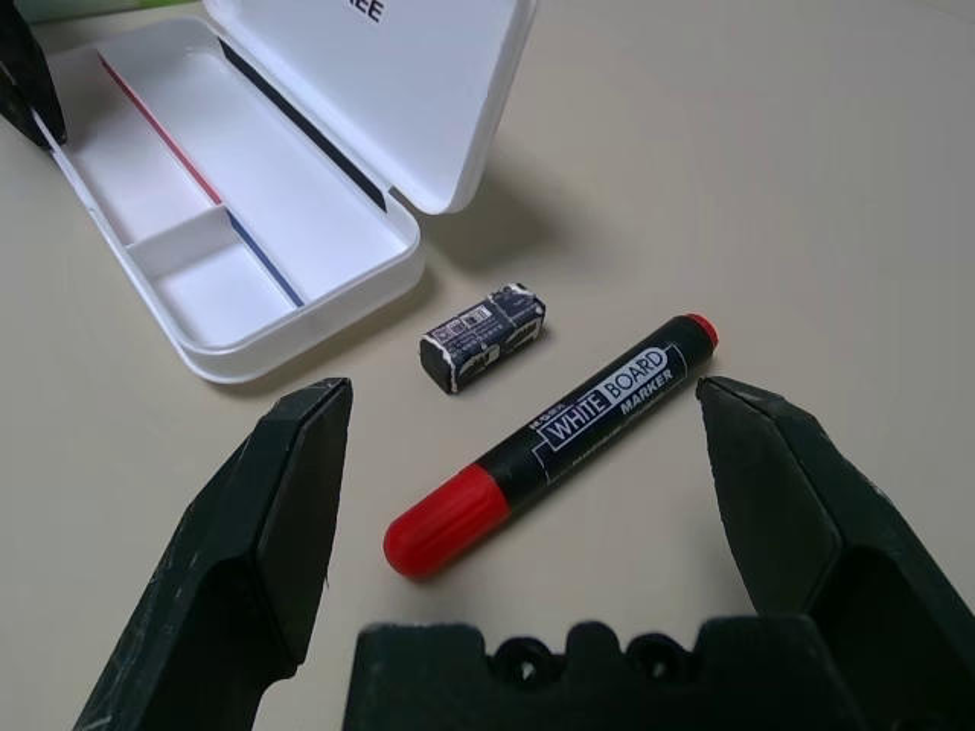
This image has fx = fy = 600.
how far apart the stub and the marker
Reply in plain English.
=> The distance from the stub to the marker is 4.2 centimeters.
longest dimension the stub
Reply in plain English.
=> The physical length of the stub comes to roughly 4.5 centimeters.
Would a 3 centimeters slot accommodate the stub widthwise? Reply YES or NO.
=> YES.
